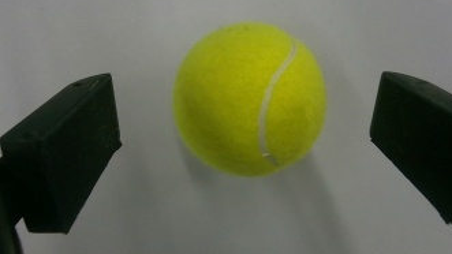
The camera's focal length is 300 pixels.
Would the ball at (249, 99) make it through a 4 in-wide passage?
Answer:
yes
